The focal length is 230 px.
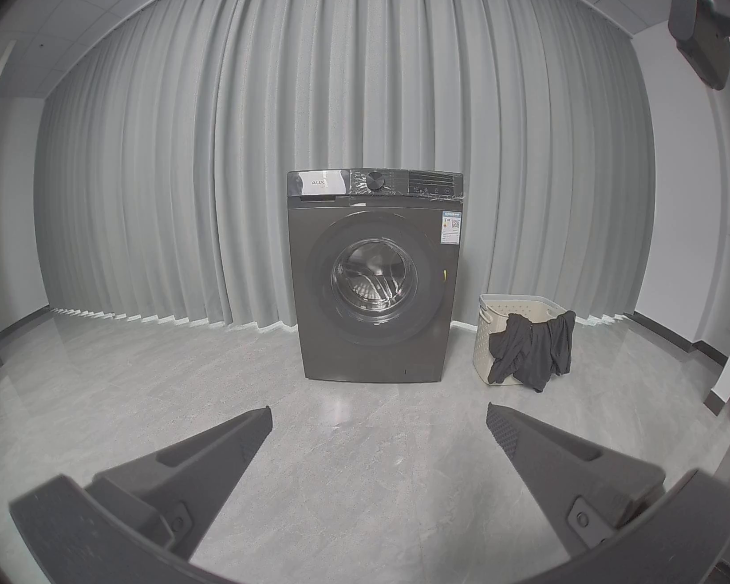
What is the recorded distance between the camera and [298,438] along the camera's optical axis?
687mm

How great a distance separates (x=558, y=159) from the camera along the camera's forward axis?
1089mm

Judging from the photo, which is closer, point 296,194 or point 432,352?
point 296,194

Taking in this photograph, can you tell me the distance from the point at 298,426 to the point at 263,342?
67.7 centimetres

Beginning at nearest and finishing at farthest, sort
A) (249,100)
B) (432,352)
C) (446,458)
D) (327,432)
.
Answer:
1. (446,458)
2. (327,432)
3. (432,352)
4. (249,100)

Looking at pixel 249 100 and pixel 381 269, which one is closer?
pixel 381 269

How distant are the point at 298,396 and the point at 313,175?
836 millimetres

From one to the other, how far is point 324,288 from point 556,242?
1526 mm

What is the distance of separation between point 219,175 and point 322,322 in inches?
42.58

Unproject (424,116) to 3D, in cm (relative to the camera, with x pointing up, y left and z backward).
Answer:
(94.4, -30.7, -102.9)

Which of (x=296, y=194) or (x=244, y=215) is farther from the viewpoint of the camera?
(x=244, y=215)

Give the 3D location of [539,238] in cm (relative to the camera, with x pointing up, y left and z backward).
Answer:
(34.5, -111.0, -122.3)

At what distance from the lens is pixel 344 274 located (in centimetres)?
80.9

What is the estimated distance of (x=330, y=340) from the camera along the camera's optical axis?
888 mm

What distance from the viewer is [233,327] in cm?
143.7

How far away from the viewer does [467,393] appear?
0.873 metres

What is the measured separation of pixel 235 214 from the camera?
1.248m

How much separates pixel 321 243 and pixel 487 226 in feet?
3.286

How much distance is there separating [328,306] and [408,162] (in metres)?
0.903

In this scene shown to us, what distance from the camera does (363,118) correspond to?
3.633ft

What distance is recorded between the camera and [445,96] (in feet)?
3.345

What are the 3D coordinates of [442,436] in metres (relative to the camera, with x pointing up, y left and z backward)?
(-0.493, -0.261, -0.684)

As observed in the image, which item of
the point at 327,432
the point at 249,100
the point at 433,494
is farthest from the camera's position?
the point at 249,100
